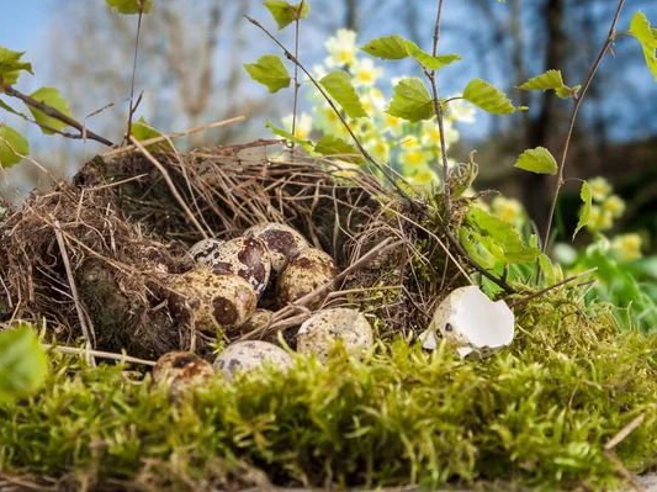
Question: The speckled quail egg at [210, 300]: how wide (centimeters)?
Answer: 2.1

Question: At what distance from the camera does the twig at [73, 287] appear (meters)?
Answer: 0.336

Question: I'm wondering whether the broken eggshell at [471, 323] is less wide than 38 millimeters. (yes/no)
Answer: yes

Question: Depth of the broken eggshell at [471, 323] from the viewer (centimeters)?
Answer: 32.4

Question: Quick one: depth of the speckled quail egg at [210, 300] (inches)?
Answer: 13.0

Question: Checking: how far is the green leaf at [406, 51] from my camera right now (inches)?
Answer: 12.6

